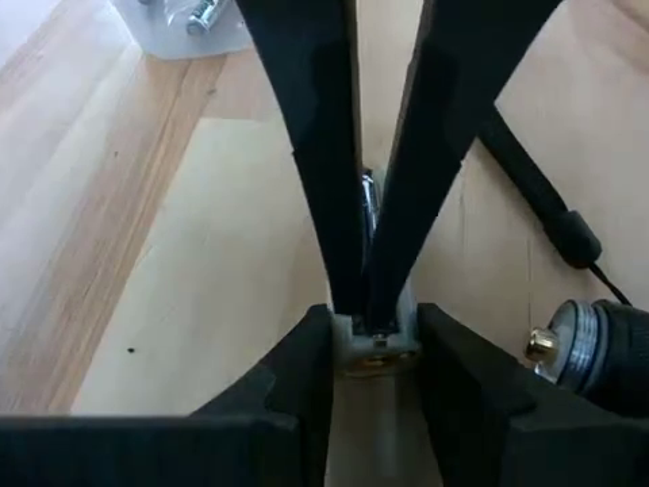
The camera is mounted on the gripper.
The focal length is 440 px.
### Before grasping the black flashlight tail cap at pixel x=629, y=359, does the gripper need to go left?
No.

